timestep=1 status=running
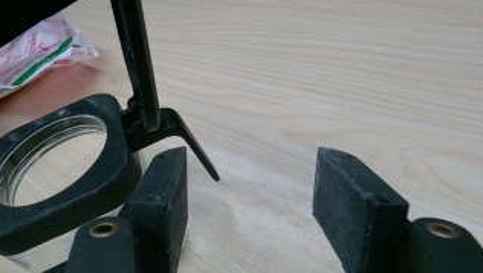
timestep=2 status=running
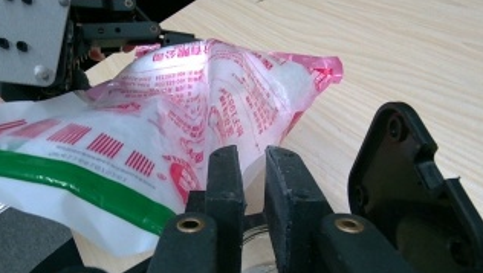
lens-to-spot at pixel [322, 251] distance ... 7.2cm
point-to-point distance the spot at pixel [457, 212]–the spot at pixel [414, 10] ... 38.0cm
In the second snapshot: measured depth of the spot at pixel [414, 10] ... 40.5cm
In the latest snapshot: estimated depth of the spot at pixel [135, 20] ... 22.3cm
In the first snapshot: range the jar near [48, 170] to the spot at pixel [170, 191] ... 24.2cm
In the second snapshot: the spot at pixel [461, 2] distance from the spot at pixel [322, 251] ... 43.3cm
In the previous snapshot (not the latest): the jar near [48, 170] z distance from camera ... 26.8cm
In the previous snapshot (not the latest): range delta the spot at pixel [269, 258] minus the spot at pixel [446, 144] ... -3.0cm
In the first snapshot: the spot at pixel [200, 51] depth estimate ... 35.2cm
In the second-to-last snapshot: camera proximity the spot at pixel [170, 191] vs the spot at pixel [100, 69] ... the spot at pixel [170, 191]
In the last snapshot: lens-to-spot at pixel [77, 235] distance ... 31.6cm
